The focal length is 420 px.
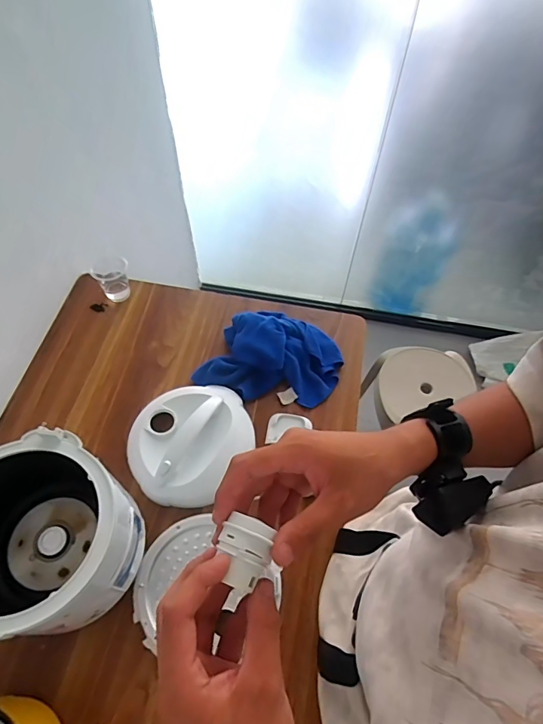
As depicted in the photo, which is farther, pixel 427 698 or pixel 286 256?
pixel 286 256

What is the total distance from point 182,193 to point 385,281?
82.1cm

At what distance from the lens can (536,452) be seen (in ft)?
1.148

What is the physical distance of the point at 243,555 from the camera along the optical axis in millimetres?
251

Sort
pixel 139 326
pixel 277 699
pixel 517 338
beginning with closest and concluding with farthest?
pixel 277 699, pixel 139 326, pixel 517 338

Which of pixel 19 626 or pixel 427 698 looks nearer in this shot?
pixel 427 698

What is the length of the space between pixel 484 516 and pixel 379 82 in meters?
1.179

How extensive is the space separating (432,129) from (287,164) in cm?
42.7

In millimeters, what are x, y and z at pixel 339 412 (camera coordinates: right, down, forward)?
(120, 91, 734)

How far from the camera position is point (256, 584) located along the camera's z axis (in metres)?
0.257

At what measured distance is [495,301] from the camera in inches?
63.83

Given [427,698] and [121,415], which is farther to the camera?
[121,415]

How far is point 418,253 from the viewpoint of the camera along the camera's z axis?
4.949 ft

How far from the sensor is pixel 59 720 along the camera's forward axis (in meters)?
0.470

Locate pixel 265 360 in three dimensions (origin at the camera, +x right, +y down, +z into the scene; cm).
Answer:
(-1.2, 0.0, 73.7)

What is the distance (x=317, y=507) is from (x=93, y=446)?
529 mm

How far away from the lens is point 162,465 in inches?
24.38

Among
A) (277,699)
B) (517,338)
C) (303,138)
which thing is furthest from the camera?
(517,338)

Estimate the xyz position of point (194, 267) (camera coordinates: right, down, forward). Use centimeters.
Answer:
(-31.7, -37.7, 173.0)

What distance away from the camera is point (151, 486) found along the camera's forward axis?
2.046 feet

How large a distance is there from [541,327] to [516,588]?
5.555ft

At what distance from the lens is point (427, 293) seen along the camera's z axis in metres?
1.652

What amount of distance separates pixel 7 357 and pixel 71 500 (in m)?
0.358
